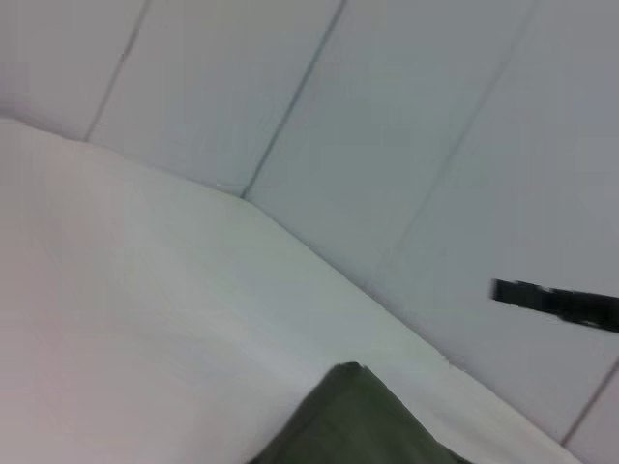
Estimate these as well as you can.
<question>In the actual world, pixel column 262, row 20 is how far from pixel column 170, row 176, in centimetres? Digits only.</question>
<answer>33.7</answer>
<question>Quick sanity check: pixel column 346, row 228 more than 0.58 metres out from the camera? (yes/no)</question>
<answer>Yes</answer>
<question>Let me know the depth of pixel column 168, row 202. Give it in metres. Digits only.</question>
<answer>0.900</answer>
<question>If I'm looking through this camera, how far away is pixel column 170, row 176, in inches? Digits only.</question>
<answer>42.7</answer>
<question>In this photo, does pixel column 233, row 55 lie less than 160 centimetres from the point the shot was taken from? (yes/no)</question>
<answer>Yes</answer>
